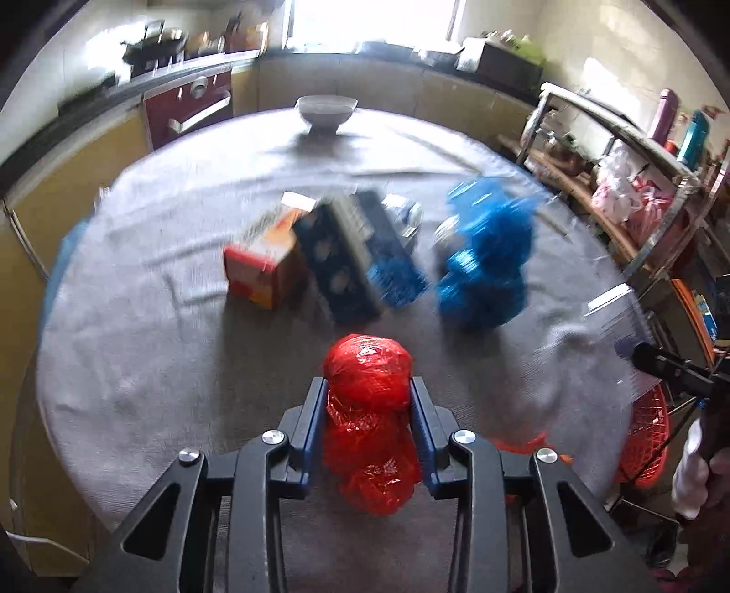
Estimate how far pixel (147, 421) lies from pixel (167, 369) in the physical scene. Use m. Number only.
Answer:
0.043
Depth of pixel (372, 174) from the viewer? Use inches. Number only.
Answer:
14.1
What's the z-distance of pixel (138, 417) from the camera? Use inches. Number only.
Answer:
5.5
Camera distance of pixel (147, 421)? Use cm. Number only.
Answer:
13.9
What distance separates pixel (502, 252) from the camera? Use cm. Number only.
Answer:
17.4
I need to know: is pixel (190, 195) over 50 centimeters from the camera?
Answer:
No
